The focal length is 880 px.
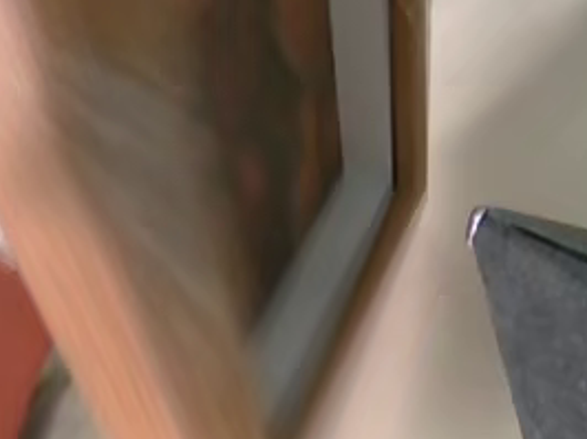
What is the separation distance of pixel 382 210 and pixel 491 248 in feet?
0.258

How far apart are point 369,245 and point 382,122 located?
26 mm

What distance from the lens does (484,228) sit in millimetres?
110

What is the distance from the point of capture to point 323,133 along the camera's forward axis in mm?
165

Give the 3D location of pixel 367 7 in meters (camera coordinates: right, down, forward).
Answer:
(0.014, -0.040, 0.168)

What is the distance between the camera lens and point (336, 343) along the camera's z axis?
0.173 metres

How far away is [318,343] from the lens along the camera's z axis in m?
0.168

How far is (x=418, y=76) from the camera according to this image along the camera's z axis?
0.188m

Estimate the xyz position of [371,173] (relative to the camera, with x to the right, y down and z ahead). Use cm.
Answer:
(1.6, -1.0, 18.6)

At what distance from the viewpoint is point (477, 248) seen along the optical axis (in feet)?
0.368

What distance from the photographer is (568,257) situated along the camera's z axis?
0.300 ft

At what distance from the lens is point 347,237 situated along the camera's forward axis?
17.8 cm

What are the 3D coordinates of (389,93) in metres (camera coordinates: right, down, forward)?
(0.019, -0.026, 0.184)

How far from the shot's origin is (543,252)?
3.77 inches
